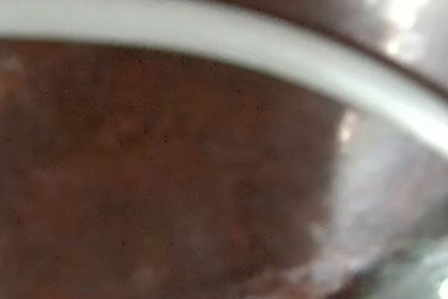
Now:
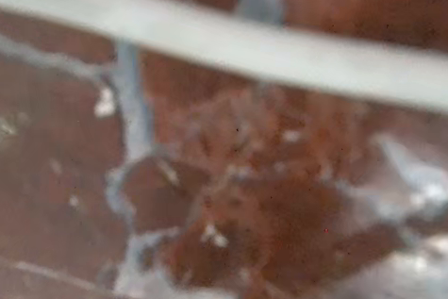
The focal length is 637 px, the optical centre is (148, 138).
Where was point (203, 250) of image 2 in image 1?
out of view
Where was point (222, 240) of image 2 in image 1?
out of view
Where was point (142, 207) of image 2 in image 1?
out of view
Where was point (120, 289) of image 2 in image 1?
out of view
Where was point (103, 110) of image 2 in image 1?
out of view
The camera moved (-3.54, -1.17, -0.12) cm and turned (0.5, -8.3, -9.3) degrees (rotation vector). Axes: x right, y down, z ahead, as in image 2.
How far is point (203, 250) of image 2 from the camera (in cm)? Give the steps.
Match in image 1: out of view, so can't triangulate
Estimated depth: about 6.7 cm
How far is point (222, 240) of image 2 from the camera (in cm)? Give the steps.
Match in image 1: out of view, so can't triangulate
Estimated depth: about 6.5 cm
